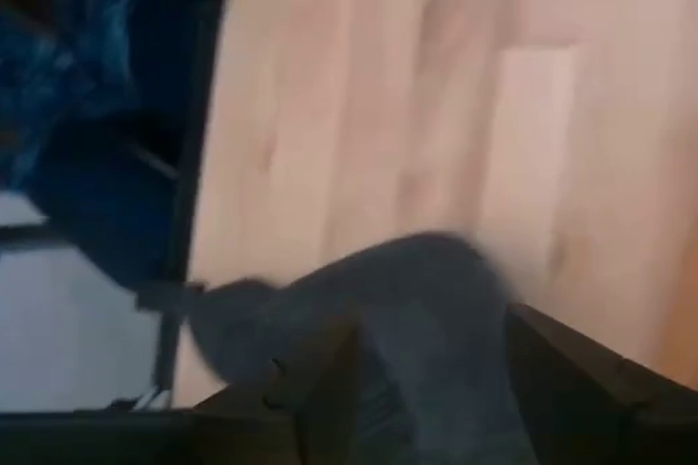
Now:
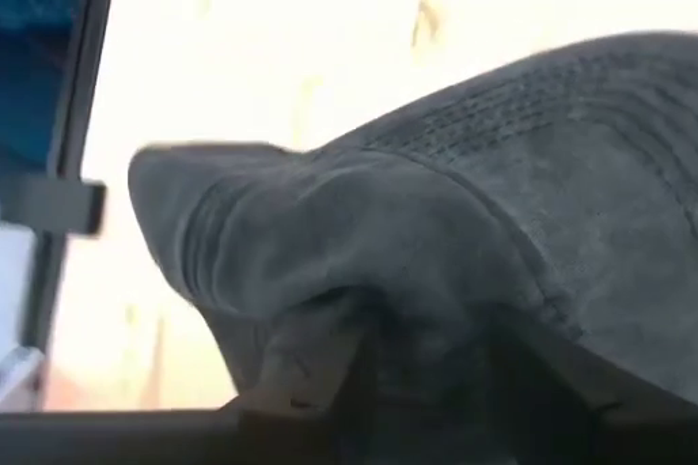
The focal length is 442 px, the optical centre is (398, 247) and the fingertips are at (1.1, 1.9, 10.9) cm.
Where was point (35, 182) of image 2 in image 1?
[160, 284]
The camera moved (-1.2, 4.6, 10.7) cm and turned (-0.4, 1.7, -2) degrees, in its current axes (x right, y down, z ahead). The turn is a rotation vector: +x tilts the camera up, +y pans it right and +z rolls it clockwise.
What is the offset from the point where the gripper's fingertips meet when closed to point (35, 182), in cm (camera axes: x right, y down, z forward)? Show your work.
Same point in image 1: (160, 284)
Lens distortion: small
Without the rotation = (160, 284) rotated by (0.4, -1.7, 2) degrees = (142, 273)
Shift in x = 142 − 35 = 107 px
Pixels from centre = 142 − 398 = -256 px
Depth = (focal length × move right − pixels from centre × move ahead) / shift = (442 × (-1.2) − (-256) × 10.7) / 107 = (-530.4 − (-2739.2)) / 107 = 2208.8 / 107 = 20.6 cm
Right of the camera ≈ -17.1 cm
Down from the camera ≈ -3.1 cm
From the fingertips = (right, down, depth) − fingertips = (-17.1, -3.1, 20.6) − (1.1, 1.9, 10.9) = (-18.2, -5.0, 9.7) cm
If I closed now, would that point be between the fingertips? no
